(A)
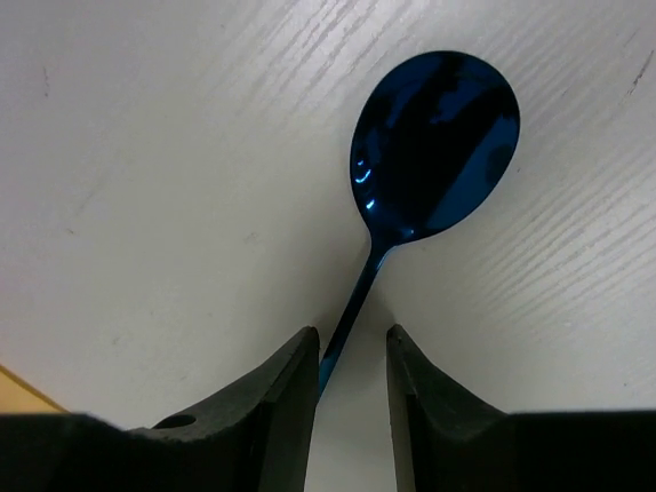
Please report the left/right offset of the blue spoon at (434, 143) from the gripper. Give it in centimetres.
To line the gripper up with the blue spoon at (434, 143), it needs to move 2.4 cm right.
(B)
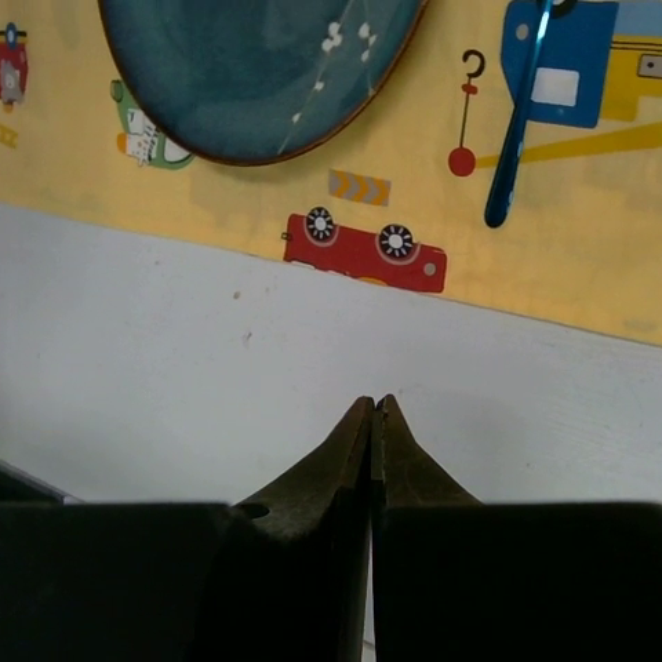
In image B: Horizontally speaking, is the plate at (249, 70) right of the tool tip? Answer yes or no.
no
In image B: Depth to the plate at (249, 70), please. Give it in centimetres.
The plate at (249, 70) is at a depth of 30.1 cm.
